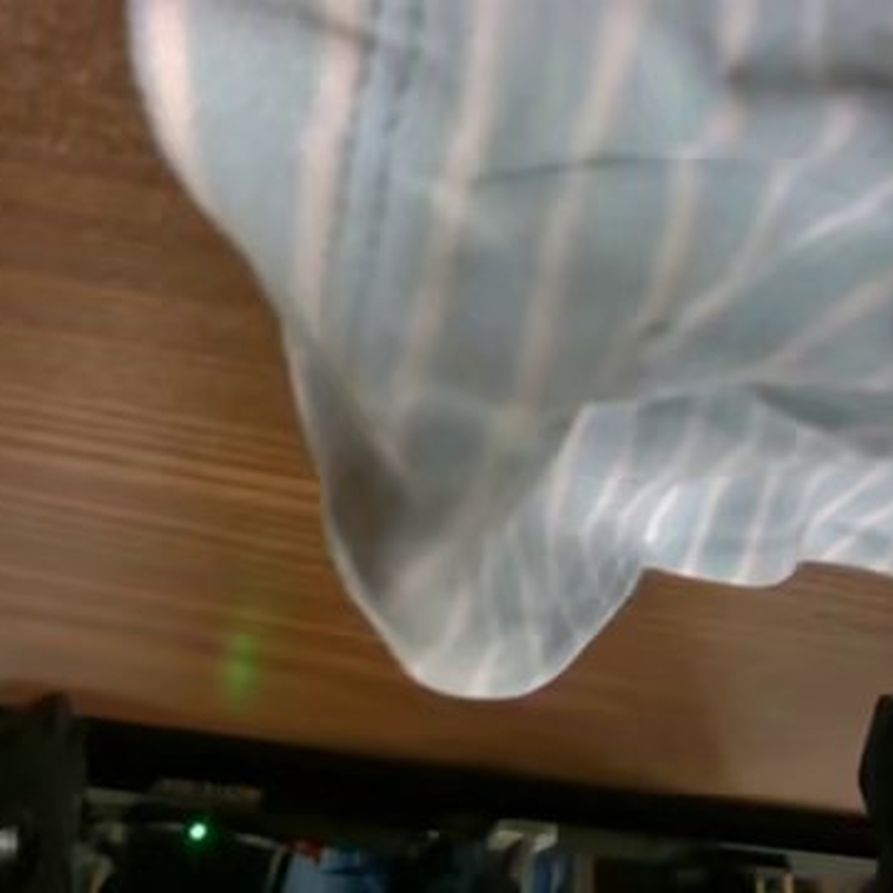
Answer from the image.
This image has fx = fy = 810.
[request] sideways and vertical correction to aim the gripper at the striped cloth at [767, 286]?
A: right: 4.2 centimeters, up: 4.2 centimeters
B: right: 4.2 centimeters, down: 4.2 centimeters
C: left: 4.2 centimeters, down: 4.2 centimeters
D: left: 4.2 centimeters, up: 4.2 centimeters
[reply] A
